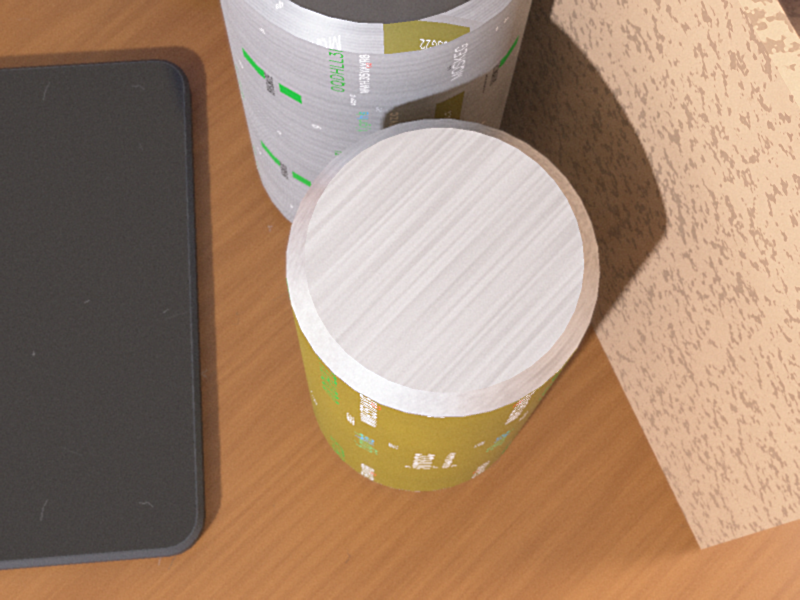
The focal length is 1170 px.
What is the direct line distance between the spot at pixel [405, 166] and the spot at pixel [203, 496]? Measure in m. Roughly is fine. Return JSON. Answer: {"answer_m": 0.14}
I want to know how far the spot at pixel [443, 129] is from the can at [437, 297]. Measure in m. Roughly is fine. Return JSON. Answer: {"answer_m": 0.04}
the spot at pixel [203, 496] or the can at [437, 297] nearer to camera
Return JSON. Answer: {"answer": "can at [437, 297]"}
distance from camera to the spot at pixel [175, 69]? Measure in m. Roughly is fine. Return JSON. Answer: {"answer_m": 0.38}
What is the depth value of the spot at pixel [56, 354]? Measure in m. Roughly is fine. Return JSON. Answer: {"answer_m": 0.35}
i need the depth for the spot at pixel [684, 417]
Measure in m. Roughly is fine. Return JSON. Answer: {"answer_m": 0.32}
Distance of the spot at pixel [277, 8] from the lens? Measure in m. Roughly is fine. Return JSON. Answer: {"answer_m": 0.24}
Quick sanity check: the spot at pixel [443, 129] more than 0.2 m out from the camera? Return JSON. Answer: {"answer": true}
